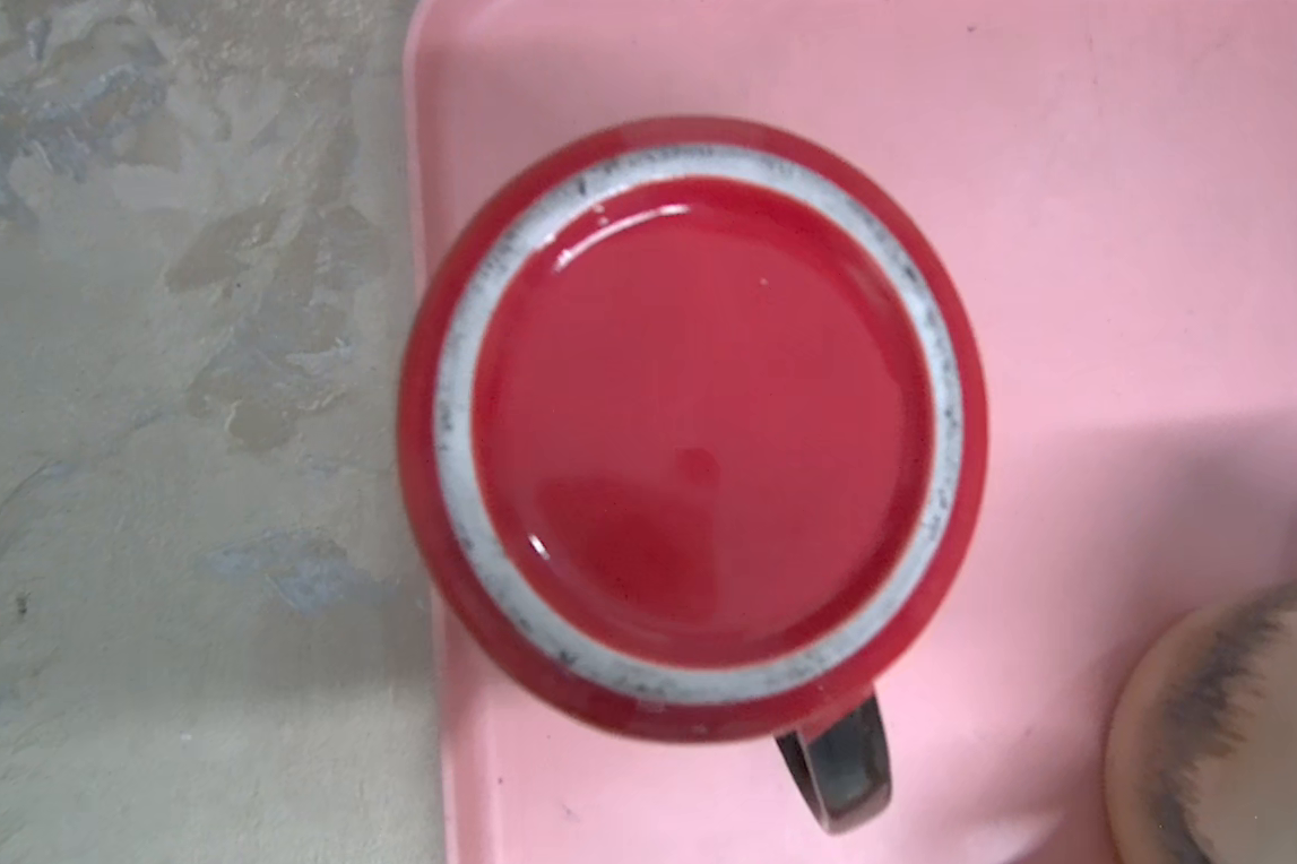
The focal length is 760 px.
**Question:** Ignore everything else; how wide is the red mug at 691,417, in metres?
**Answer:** 0.078 metres

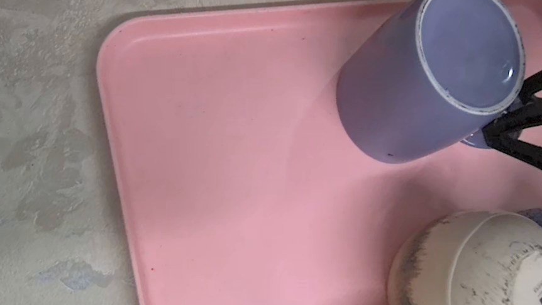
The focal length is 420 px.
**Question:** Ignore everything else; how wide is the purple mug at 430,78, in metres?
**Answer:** 0.079 metres

